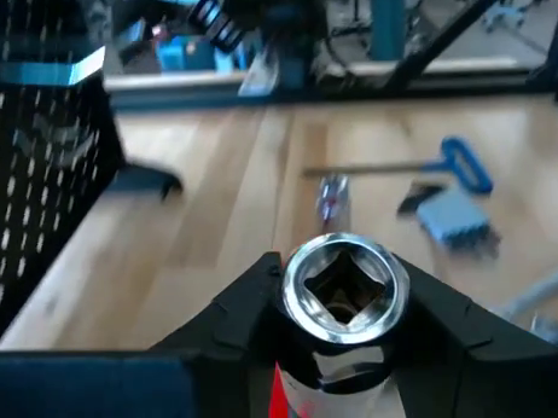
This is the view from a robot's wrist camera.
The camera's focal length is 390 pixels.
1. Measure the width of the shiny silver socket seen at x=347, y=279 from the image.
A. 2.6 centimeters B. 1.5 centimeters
A. 2.6 centimeters
